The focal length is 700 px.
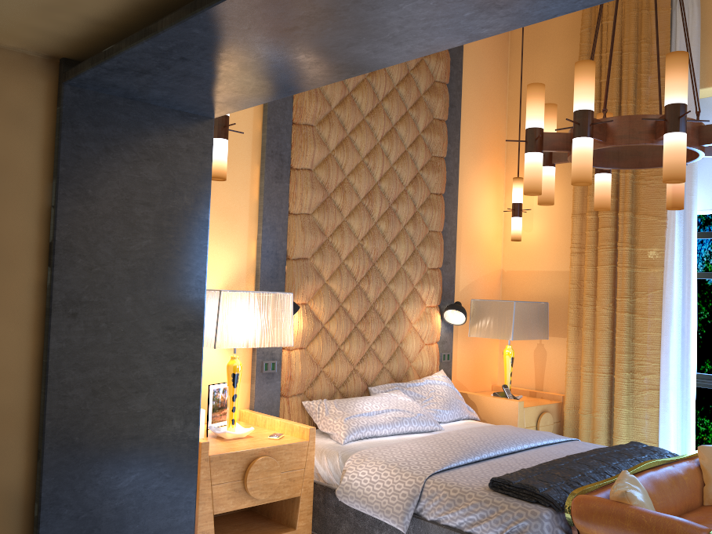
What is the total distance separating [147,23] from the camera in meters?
2.03

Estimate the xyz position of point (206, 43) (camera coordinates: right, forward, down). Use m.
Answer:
(-0.41, 1.91, -0.61)

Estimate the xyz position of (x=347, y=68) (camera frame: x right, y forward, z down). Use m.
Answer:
(-0.02, 2.07, -0.59)

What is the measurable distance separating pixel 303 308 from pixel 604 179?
1999mm

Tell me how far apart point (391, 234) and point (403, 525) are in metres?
2.24

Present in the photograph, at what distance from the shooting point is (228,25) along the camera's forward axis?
1.77 m

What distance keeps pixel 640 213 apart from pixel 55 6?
14.0ft

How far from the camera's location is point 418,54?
6.30 ft

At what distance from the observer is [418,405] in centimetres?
469

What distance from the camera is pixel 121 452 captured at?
2502 mm

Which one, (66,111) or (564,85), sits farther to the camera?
(564,85)

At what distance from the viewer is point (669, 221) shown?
16.1 ft

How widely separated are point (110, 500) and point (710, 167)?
4.62 meters

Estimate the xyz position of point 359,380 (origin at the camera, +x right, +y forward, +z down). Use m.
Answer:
(0.03, 4.85, 0.79)

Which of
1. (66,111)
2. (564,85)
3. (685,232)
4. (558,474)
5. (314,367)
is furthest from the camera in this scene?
(564,85)

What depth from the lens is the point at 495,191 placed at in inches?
239

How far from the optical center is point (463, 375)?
576cm

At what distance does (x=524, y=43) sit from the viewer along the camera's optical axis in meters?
6.08

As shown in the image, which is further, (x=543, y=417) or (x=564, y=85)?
(x=564, y=85)

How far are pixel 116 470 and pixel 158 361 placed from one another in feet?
1.33

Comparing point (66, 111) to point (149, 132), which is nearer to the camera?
point (66, 111)

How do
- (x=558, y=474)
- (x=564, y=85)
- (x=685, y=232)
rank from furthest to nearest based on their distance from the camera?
1. (x=564, y=85)
2. (x=685, y=232)
3. (x=558, y=474)

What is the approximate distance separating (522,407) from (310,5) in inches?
162
